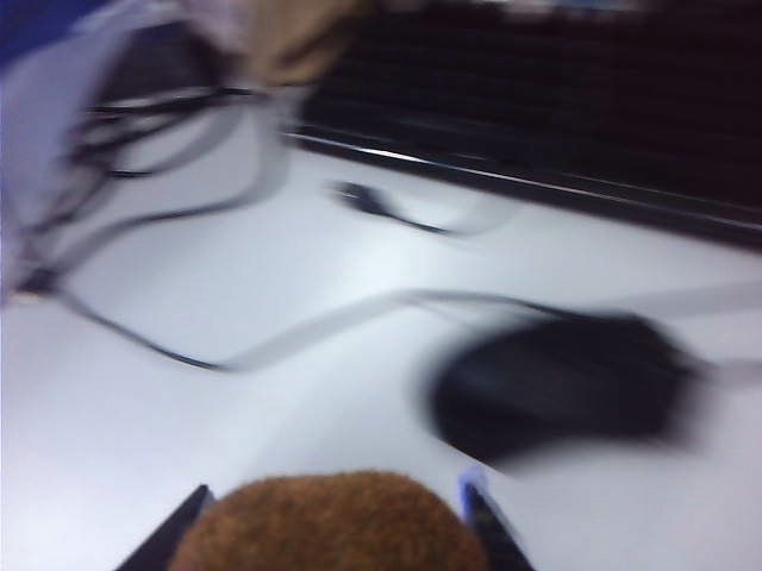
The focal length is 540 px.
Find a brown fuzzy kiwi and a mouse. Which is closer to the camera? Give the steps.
Brown fuzzy kiwi: at (355, 520), depth ≈ 7.3 cm
Mouse: at (549, 380), depth ≈ 22.0 cm
Compare the depths: 7.3 < 22.0
Closer: brown fuzzy kiwi
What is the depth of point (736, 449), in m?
0.227
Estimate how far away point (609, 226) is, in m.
0.301
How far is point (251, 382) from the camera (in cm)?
28.0
